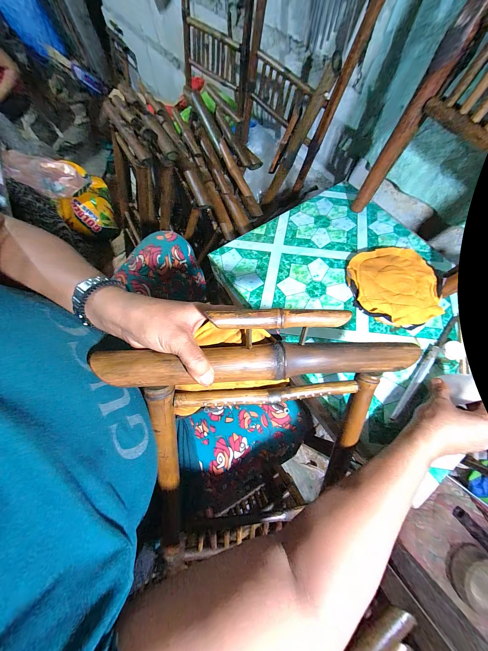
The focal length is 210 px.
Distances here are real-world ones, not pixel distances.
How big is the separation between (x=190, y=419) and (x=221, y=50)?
0.98m

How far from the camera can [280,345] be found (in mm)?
235

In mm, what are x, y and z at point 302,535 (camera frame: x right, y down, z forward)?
(64, 229, 230)

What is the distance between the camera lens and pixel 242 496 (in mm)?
678

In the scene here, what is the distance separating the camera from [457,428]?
27.0cm

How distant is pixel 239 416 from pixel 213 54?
1019mm

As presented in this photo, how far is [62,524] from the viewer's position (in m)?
0.13

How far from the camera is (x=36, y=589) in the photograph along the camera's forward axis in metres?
0.11

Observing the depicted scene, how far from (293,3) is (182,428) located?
37.91 inches

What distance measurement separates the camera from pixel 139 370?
206 millimetres

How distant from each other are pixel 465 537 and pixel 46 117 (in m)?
3.16

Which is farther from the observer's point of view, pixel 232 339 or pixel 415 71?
pixel 415 71

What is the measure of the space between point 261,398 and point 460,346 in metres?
0.38

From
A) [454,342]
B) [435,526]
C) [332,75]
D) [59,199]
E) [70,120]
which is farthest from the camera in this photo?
[70,120]

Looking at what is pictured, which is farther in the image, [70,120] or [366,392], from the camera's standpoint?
[70,120]

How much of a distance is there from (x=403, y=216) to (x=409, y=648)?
0.84 metres

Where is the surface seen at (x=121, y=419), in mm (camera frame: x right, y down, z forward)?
(-119, 91, 204)

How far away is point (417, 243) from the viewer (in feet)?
1.52

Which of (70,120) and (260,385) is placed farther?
(70,120)

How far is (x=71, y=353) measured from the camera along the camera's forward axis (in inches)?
7.72

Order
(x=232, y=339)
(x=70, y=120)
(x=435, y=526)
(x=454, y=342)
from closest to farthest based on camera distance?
(x=232, y=339) → (x=454, y=342) → (x=435, y=526) → (x=70, y=120)

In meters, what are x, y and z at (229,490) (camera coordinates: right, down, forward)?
(-0.049, 0.559, 0.713)

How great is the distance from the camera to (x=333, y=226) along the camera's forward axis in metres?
0.48
